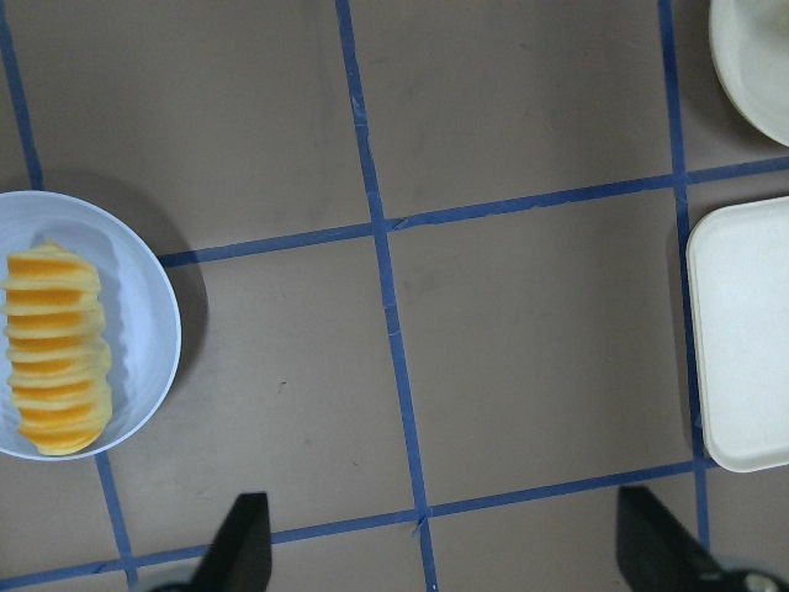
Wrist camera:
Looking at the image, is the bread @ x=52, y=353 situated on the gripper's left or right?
Left for the bread @ x=52, y=353.
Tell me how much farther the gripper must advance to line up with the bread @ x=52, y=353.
Something like 23.8 centimetres.
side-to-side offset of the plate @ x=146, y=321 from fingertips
Probably 20.6 centimetres left.
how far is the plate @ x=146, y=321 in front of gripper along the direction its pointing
28.4 centimetres or so.
